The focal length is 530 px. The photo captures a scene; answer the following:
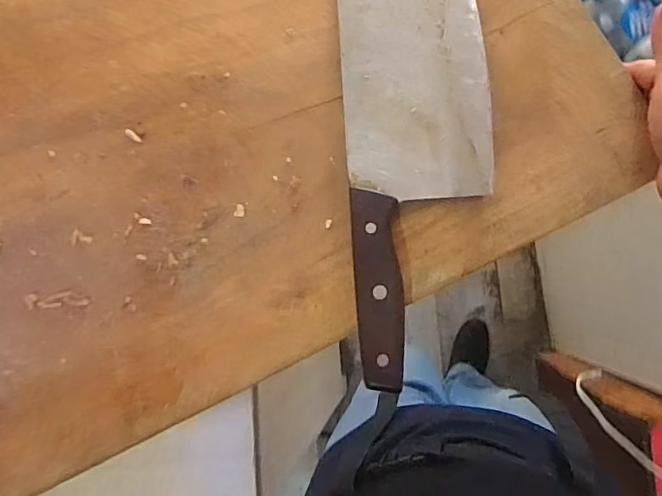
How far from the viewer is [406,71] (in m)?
0.374

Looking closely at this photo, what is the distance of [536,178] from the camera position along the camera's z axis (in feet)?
1.185

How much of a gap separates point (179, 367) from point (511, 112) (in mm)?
291

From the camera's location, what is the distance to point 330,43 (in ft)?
1.295

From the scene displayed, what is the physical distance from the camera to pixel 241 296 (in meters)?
0.378

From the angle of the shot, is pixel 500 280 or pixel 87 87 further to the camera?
pixel 500 280

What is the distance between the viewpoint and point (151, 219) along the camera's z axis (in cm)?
39.1

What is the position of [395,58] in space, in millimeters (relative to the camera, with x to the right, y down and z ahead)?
(49, -139, 376)

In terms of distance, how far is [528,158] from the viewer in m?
0.365

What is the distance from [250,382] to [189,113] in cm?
19.3

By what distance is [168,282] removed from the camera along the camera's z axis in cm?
38.3

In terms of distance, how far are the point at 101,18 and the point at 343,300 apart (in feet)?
0.898

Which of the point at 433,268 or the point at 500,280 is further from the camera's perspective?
the point at 500,280

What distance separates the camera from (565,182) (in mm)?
356

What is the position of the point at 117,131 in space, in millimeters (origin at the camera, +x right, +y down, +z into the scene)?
(-148, -85, 397)

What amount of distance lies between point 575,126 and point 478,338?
3.674 feet

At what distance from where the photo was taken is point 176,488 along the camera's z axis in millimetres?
733

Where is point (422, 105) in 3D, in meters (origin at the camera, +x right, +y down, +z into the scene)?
(0.067, -0.103, 0.369)

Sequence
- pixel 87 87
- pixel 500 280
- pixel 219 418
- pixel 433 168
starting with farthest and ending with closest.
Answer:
pixel 500 280 → pixel 219 418 → pixel 87 87 → pixel 433 168

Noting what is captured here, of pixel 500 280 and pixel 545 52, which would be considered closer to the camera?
pixel 545 52

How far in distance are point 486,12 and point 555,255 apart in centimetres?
96.0

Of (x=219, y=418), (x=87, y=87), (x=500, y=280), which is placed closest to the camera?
(x=87, y=87)

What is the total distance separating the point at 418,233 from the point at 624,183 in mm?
154
